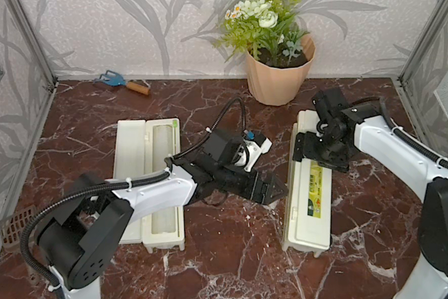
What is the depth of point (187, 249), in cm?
87.7
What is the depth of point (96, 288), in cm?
58.1
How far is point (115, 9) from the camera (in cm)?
107.2
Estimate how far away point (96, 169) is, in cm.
101.9
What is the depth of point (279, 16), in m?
0.98
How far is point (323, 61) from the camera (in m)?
1.23
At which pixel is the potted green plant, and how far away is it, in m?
(264, 26), 0.941 m
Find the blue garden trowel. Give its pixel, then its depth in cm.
(109, 77), 124.4 cm
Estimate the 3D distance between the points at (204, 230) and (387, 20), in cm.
80.8
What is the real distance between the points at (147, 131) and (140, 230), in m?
0.27
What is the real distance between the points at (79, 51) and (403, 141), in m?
0.97
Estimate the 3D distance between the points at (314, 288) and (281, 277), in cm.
7.2
